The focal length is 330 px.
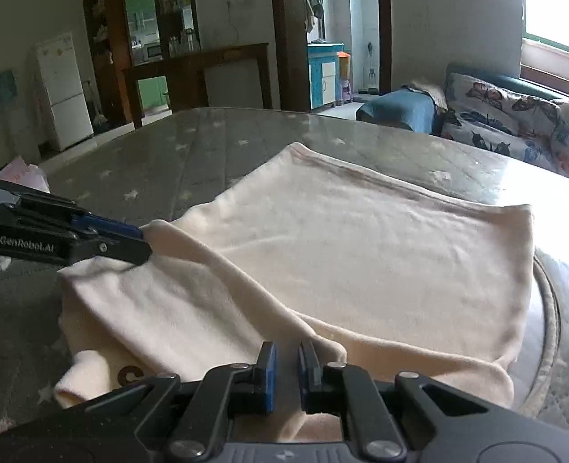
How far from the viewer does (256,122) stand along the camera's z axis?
22.90 inches

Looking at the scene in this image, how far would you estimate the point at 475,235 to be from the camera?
0.252 m

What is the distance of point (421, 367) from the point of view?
139 mm

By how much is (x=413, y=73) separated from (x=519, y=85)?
65.4 cm

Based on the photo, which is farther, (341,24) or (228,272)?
(341,24)

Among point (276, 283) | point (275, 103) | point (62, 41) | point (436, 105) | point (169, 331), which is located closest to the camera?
point (169, 331)

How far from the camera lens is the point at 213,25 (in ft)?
8.033

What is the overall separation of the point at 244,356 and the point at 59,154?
4.396 metres

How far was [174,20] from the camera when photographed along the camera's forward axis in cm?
286.4

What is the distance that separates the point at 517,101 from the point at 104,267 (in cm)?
177.7

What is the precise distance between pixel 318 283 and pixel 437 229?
0.400 feet

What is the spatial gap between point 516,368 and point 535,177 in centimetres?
33.8

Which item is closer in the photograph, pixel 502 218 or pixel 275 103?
pixel 502 218

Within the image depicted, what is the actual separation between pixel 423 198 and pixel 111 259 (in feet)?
0.928

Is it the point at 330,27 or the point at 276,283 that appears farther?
the point at 330,27

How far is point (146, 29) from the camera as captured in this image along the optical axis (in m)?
4.087

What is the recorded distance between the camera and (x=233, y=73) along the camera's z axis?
2539mm

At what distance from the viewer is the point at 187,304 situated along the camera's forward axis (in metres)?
0.198

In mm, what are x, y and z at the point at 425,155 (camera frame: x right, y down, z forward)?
(186, -104, 410)

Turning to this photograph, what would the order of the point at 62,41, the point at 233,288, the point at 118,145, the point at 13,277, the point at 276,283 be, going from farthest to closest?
the point at 62,41 > the point at 118,145 > the point at 13,277 > the point at 276,283 > the point at 233,288

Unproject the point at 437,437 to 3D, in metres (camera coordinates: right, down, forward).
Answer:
(0.031, 0.040, 0.053)

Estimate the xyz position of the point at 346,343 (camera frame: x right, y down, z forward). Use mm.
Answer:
(30, 54, 155)

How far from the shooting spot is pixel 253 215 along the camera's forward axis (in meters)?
0.297
